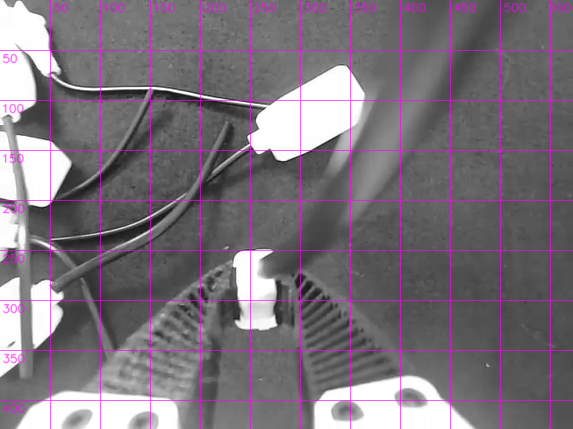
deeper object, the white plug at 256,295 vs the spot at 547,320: The spot at 547,320.
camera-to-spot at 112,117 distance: 21.4 cm.
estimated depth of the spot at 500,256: 18.7 cm.
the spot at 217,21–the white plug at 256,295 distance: 16.5 cm.
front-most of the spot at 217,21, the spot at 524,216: The spot at 524,216.
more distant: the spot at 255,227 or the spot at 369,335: The spot at 255,227.
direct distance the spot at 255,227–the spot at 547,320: 13.8 cm.
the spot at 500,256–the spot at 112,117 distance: 20.3 cm.
